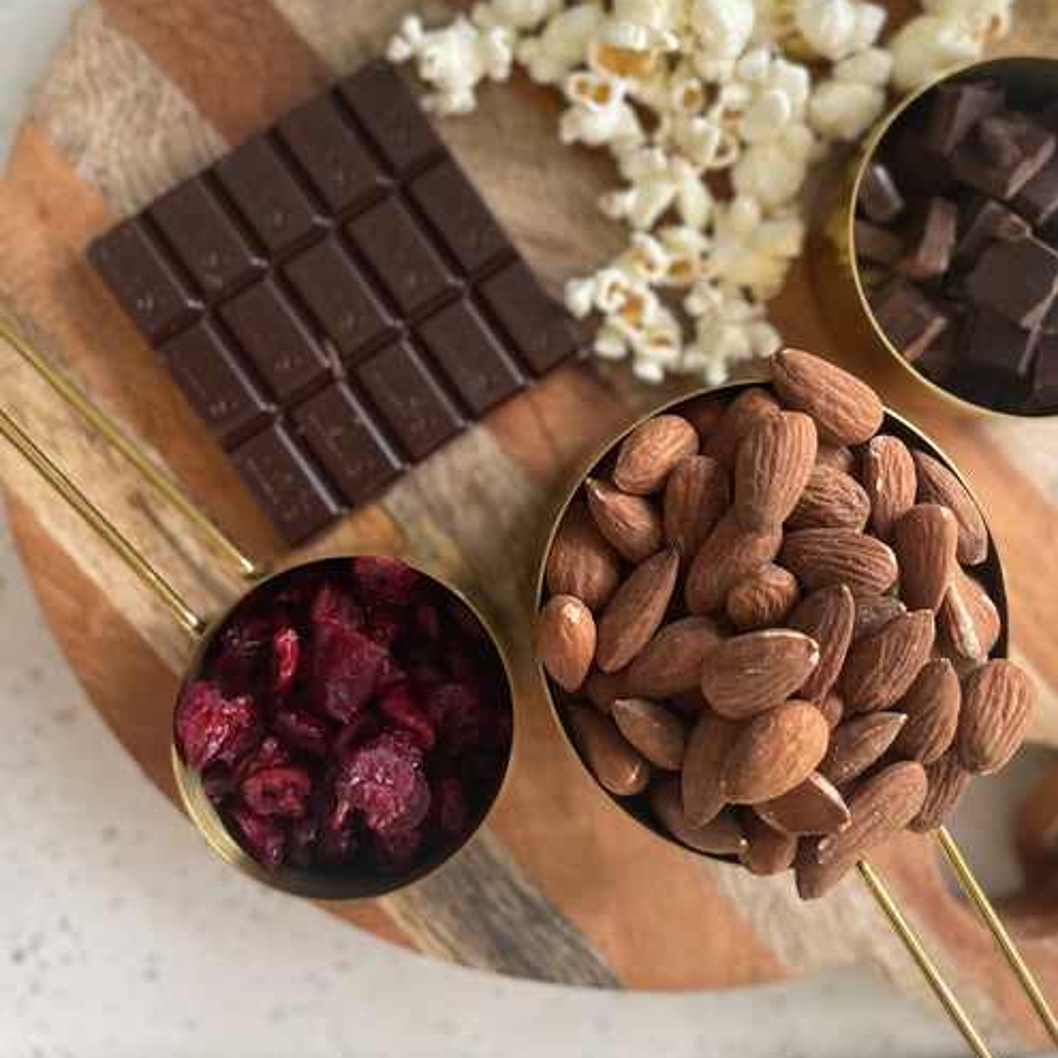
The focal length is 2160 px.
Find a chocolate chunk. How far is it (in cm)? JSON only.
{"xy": [332, 302], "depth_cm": 40.6}
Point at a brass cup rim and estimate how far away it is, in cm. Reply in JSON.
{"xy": [674, 405], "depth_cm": 37.7}
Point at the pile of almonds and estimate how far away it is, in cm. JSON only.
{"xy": [781, 627], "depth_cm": 35.6}
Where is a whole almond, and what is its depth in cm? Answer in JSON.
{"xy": [862, 828], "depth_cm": 35.2}
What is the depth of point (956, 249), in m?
0.396
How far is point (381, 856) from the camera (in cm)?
38.1
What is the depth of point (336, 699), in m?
0.374
